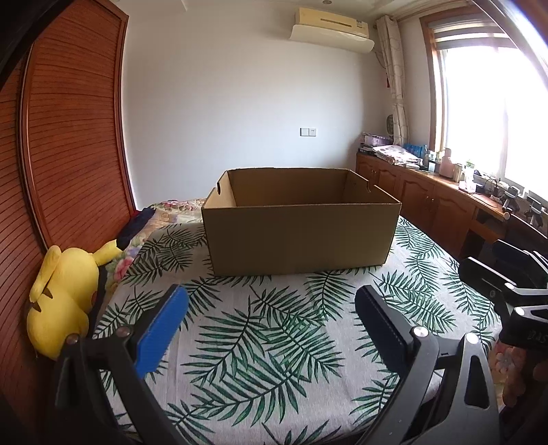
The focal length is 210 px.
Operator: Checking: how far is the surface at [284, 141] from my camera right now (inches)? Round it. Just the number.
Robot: 79
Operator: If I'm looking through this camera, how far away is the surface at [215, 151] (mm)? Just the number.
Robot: 1958
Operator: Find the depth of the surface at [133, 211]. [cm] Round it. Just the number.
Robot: 111
